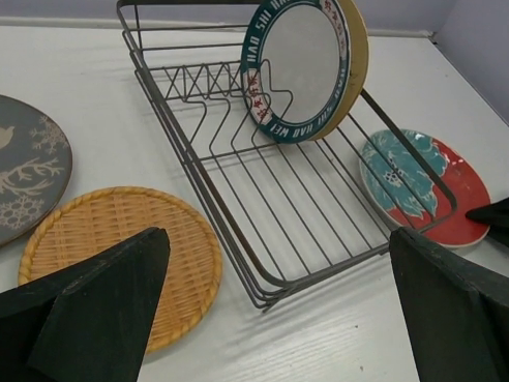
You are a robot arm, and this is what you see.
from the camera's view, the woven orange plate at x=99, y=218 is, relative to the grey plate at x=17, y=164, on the right.
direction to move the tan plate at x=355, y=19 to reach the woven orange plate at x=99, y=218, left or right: left
